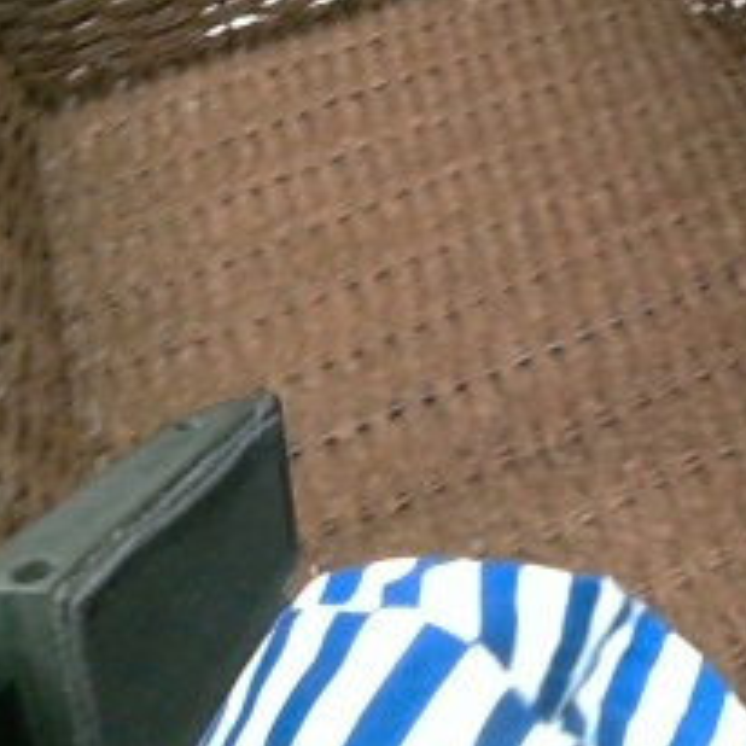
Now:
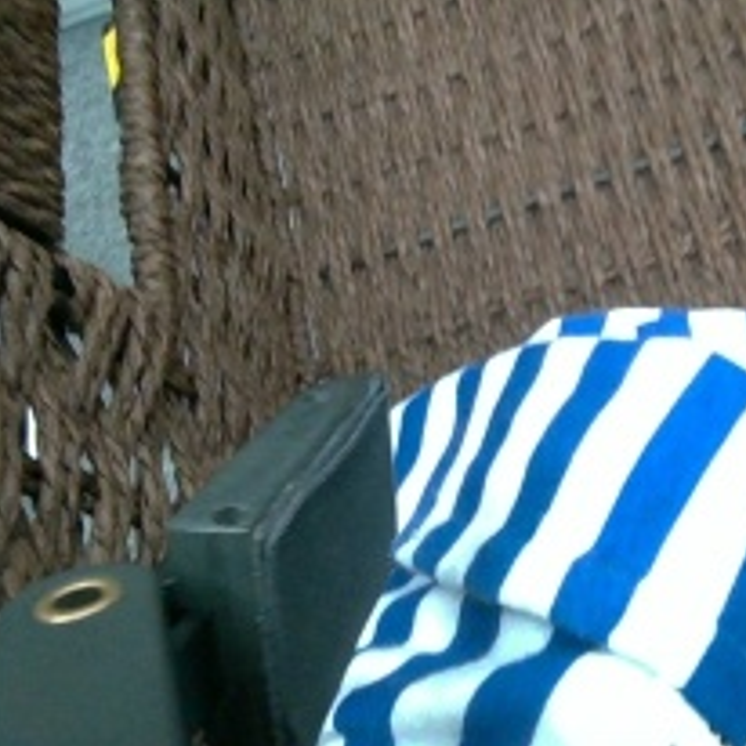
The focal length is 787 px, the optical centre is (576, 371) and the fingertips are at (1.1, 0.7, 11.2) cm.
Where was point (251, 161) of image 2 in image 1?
[57, 416]
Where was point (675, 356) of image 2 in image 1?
[400, 623]
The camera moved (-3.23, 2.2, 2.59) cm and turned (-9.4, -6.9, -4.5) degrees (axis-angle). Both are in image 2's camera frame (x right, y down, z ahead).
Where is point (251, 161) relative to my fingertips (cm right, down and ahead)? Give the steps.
Same point in image 1: (57, 416)
Lens distortion: small
Without the rotation = (57, 416) rotated by (9.4, 6.9, 4.5) degrees = (183, 253)
Parallax in y = 253 − 161 = 92 px
Pixels from centre = 253 − 371 = -118 px
Depth = (focal length × move down − pixels from centre × move ahead) / parallax = (787 × 2.2 − (-118) × 2.59) / 92 = (1731.4 − (-305.62)) / 92 = 2037.02 / 92 = 22.1 cm
Right of the camera = (x − centre x) × depth / focal length = (251 − 576) × 22.1 / 787 = -9.1 cm
Down from the camera = (y − centre y) × depth / focal length = (161 − 371) × 22.1 / 787 = -5.9 cm
Offset = (right, down, depth) − fingertips = (-9.1, -5.9, 22.1) − (1.1, 0.7, 11.2) = (-10.2, -6.6, 10.9) cm
Between the fingers? no
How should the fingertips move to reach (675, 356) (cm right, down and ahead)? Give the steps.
Same point in image 1: (400, 623)
Lens distortion: small
Without the rotation = (400, 623) rotated by (9.4, 6.9, 4.5) degrees = (489, 473)
Parallax in x = 489 − 675 = -186 px
Pixels from centre = 489 − 576 = -87 px
Depth = (focal length × move right − pixels from centre × move ahead) / parallax = (787 × (-3.23) − (-87) × 2.59) / (-186) = (-2542.01 − (-225.33)) / (-186) = -2316.68 / (-186) = 12.5 cm
Right of the camera = (x − centre x) × depth / focal length = (675 − 576) × 12.5 / 787 = 1.6 cm
Down from the camera = (y − centre y) × depth / focal length = (356 − 371) × 12.5 / 787 = -0.2 cm
Offset = (right, down, depth) − fingertips = (1.6, -0.2, 12.5) − (1.1, 0.7, 11.2) = (0.5, -0.9, 1.3) cm
Between the fingers? maybe
